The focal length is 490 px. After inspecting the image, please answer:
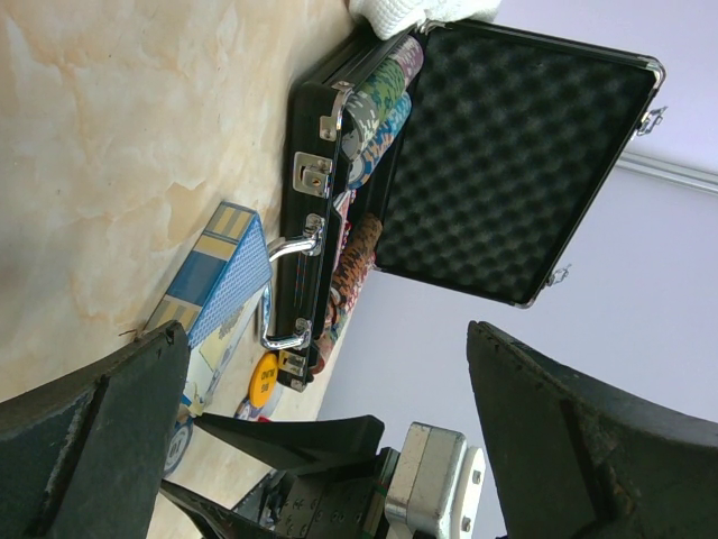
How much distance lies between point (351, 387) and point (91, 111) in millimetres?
945

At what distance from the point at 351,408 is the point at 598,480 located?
98.6 cm

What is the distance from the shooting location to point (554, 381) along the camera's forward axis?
98mm

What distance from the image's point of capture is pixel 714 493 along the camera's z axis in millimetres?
57

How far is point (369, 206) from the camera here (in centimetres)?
53.4

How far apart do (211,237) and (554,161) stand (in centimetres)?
38.6

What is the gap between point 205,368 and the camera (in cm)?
23.3

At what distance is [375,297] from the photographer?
1044 mm

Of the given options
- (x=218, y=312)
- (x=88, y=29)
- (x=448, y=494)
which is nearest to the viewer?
(x=88, y=29)

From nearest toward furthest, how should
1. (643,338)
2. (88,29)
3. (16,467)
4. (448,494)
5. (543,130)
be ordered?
(16,467) → (88,29) → (448,494) → (543,130) → (643,338)

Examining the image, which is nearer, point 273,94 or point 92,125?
point 92,125

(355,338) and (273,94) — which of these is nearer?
(273,94)

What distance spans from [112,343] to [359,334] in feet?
2.843

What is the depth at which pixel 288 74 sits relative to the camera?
0.274m

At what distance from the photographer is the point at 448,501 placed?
182 millimetres

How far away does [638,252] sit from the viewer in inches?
38.57

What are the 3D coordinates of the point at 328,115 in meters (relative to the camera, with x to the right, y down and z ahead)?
(-0.018, -0.088, 0.277)

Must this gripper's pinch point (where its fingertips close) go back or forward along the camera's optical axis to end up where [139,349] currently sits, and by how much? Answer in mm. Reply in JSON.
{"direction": "back", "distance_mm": 37}

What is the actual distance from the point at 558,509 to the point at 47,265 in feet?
0.485

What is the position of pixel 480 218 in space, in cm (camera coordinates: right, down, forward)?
(13.5, -5.7, 55.4)

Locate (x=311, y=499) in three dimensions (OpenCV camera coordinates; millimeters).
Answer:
(-27, 127, 266)

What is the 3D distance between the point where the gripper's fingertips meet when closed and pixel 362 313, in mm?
898

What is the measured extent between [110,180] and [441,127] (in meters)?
0.392

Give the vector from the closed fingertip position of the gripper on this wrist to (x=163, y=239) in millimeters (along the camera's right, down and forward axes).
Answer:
(-73, -32, 51)

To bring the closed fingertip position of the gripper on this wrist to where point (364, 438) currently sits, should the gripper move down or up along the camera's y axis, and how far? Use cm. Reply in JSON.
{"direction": "down", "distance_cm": 6.7}

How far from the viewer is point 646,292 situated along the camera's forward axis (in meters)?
0.969
